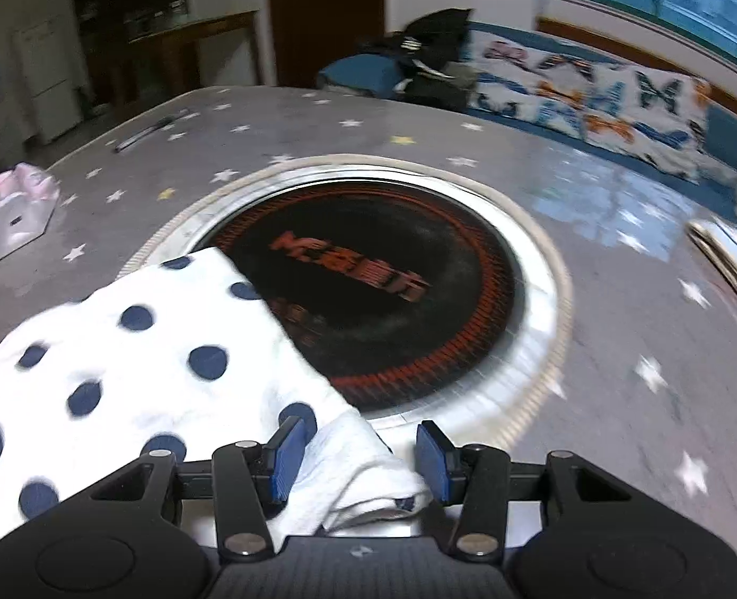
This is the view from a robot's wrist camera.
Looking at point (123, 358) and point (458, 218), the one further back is point (458, 218).
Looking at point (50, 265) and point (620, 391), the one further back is point (50, 265).
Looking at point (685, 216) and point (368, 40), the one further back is point (368, 40).
